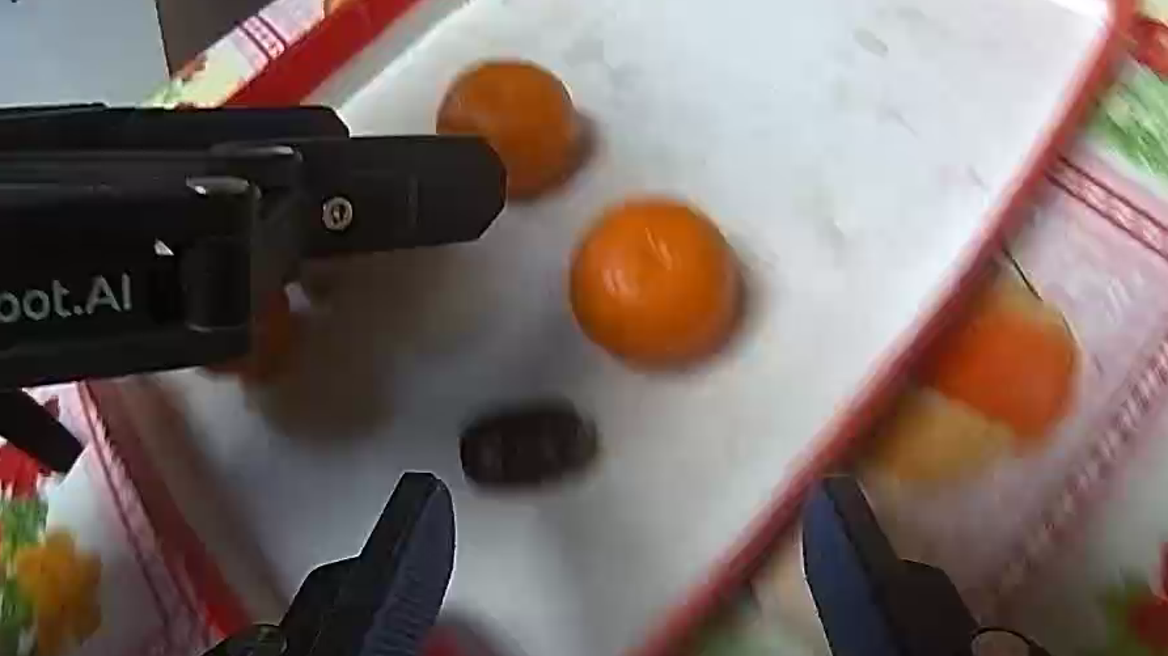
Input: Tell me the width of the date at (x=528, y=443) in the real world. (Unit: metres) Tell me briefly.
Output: In reality, the date at (x=528, y=443) is 0.018 metres wide.
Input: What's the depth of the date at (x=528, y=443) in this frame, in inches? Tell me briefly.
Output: The date at (x=528, y=443) lies at roughly 6.4 inches from the camera.
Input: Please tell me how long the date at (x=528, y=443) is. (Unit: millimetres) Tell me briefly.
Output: End to end, the date at (x=528, y=443) spans about 29 millimetres.
